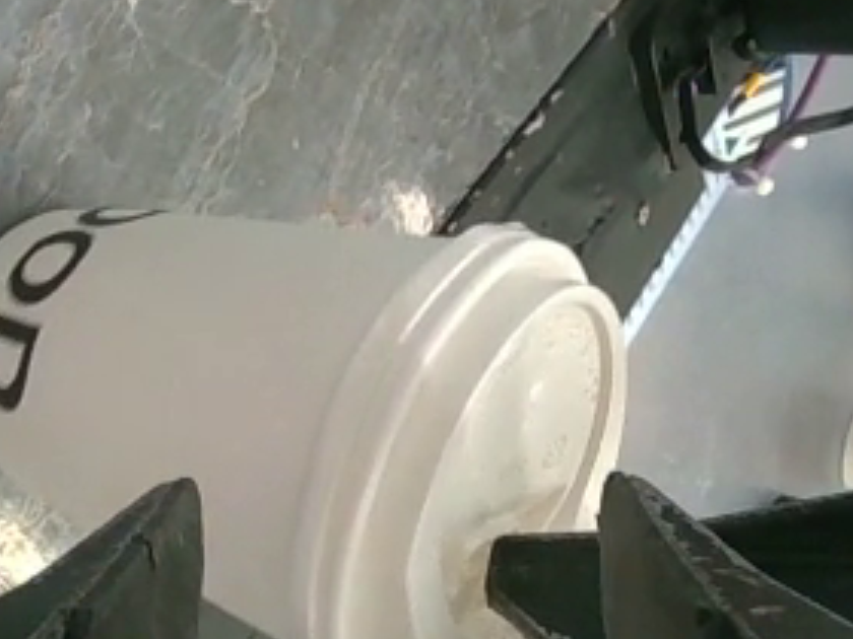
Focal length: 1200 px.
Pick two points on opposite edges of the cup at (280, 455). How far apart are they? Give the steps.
True size ≈ 7.1 cm
Edge pixels: (273, 638), (290, 225)
Size in pixels = √((290 - 273)² + (638 - 225)²) = 413 px
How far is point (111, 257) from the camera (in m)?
0.224
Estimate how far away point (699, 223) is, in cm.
54.9
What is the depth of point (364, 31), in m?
0.339
